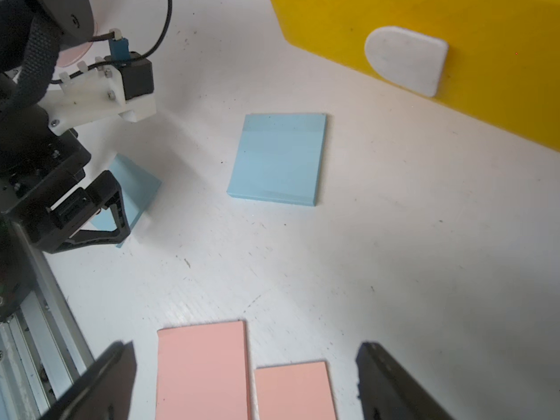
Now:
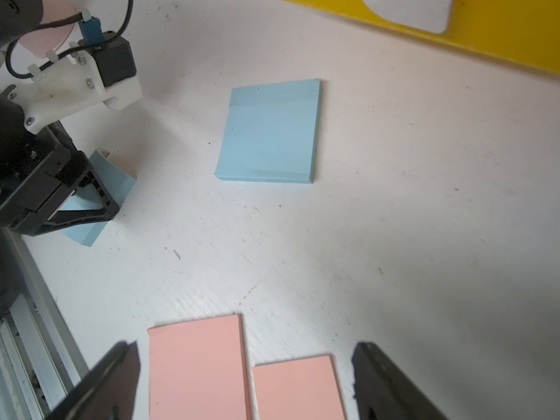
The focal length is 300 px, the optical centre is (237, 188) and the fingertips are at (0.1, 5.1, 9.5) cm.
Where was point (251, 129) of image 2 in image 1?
[262, 153]
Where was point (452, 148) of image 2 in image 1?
[438, 185]
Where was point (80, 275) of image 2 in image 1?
[92, 277]
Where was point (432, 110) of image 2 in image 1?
[422, 150]
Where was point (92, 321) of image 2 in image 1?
[102, 321]
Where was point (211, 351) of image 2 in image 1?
[217, 354]
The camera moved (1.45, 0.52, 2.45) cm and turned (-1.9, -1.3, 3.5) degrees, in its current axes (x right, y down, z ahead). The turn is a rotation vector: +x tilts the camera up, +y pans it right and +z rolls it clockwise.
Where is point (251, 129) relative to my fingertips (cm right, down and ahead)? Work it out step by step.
Same point in image 1: (262, 153)
Lens distortion: small
Corrected for the turn = (262, 153) rotated by (1.9, 1.3, -3.5) degrees = (266, 141)
Shift in x = 266 - 251 = 15 px
Pixels from centre = 266 - 237 = 29 px
Depth = (focal length × move right - pixels from centre × move ahead) / shift = (300 × 1.45 - 29 × 2.45) / 15 = (435 - 71.05) / 15 = 363.95 / 15 = 24.3 cm
Right of the camera ≈ 1.1 cm
Down from the camera ≈ -4.4 cm
Offset = (right, down, depth) - fingertips = (1.1, -4.4, 24.3) - (0.1, 5.1, 9.5) = (1.0, -9.5, 14.8) cm
If I closed now, would that point be between the fingertips? no
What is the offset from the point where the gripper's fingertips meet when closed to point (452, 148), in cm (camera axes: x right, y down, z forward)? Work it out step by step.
Same point in image 1: (438, 185)
Lens distortion: small, but non-square pixels can throw off triangulation
Estimated depth ≈ 18.7 cm
Right of the camera ≈ 13.4 cm
Down from the camera ≈ -2.3 cm
Offset = (right, down, depth) - fingertips = (13.4, -2.3, 18.7) - (0.1, 5.1, 9.5) = (13.3, -7.4, 9.2) cm
If I closed now, would that point be between the fingertips? no
